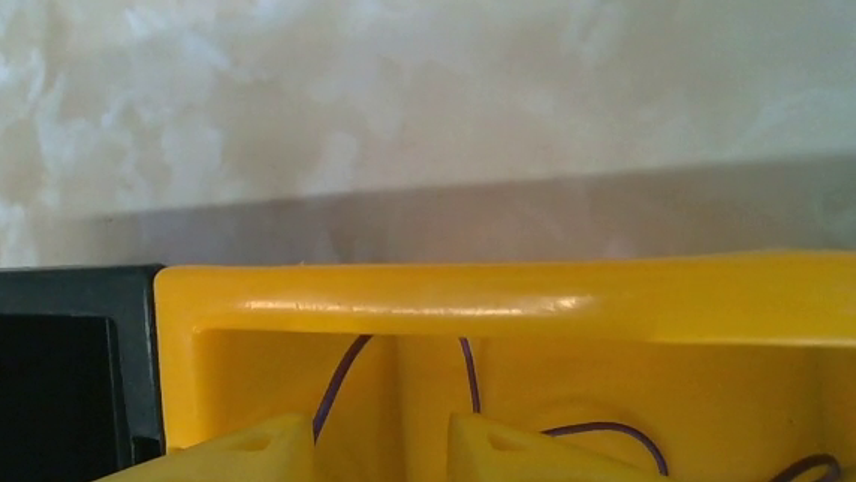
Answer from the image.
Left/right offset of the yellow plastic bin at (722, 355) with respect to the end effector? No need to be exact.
right 8 centimeters
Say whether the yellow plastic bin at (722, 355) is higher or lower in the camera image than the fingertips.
higher
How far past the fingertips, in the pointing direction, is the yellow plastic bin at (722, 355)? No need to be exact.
4 centimeters
